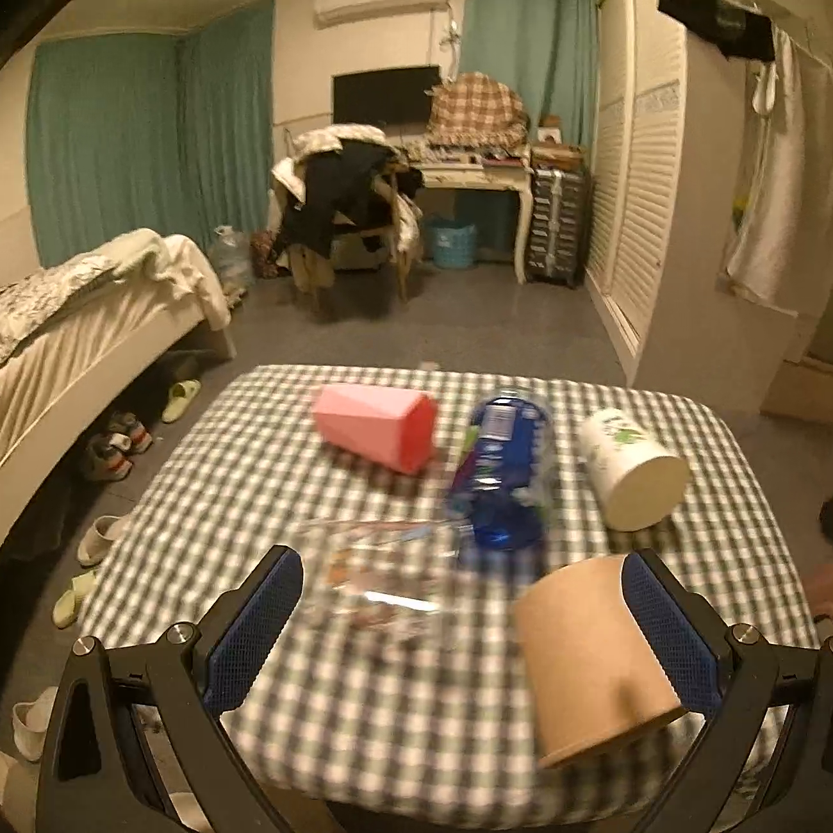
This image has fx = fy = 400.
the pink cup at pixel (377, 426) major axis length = 10.4 centimetres.
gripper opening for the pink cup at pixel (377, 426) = 6.0 centimetres.
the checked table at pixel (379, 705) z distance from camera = 18.0 centimetres.
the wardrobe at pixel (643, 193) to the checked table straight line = 177.3 centimetres.
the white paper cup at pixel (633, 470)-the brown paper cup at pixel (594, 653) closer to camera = The brown paper cup.
